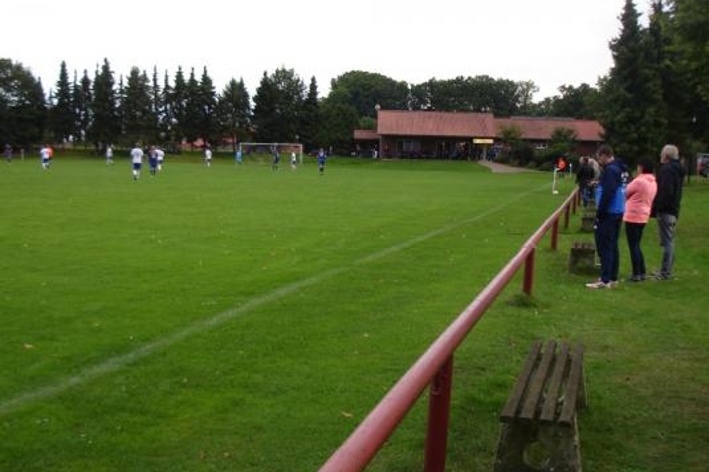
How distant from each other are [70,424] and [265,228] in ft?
38.1

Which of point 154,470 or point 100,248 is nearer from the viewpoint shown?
point 154,470

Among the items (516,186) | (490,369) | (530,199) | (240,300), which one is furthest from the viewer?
(516,186)

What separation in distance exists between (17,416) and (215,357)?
1.84 m

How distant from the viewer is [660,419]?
5.39m

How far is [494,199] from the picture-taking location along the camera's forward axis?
29700 mm

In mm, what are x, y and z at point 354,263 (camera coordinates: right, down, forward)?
(0, 453, 11999)

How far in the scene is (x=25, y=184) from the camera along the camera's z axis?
1209 inches

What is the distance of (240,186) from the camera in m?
34.0

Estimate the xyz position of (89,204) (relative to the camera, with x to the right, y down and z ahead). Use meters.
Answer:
(-7.96, -0.94, 21.63)

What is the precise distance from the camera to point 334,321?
797 centimetres

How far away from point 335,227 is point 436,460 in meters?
13.0

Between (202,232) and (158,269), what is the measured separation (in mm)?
4666

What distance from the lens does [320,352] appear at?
266 inches

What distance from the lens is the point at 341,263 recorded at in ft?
39.1

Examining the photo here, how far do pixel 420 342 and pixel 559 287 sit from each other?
4209 mm

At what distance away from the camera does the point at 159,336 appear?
716cm

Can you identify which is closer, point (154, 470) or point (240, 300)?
point (154, 470)

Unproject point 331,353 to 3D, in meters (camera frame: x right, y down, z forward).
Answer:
(-0.21, 1.10, 6.72)

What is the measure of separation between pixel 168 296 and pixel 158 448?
4.58 meters

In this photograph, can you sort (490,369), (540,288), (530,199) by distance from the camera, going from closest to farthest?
(490,369) → (540,288) → (530,199)

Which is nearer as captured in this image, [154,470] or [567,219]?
[154,470]

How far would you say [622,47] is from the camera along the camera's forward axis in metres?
54.1
